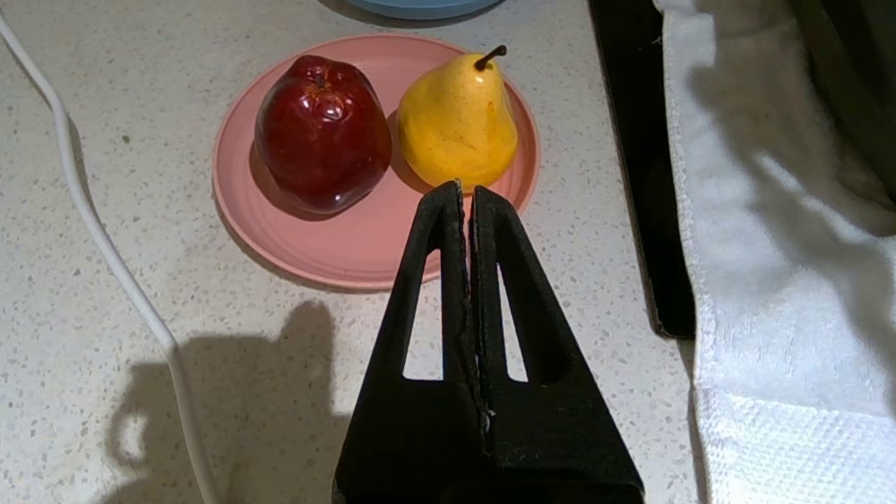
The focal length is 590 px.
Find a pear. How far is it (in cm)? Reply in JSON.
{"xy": [460, 120], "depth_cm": 31.8}
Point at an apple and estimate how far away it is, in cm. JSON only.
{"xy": [321, 133], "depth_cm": 30.1}
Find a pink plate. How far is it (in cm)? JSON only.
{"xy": [365, 250], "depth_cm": 35.1}
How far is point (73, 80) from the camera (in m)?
0.44
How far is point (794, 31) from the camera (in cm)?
43.5
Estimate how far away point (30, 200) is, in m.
0.38
